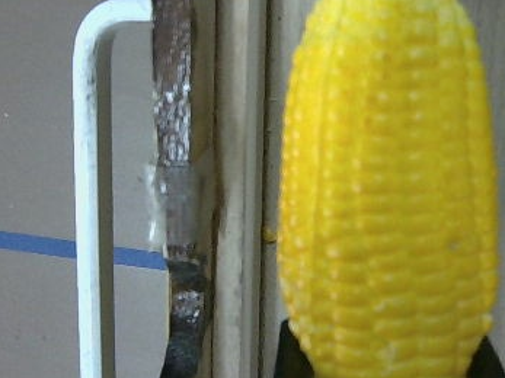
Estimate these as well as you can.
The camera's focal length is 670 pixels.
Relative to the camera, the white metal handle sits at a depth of 0.199 m.
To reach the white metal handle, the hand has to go left.
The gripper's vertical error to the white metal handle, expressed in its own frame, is 0.079 m up.
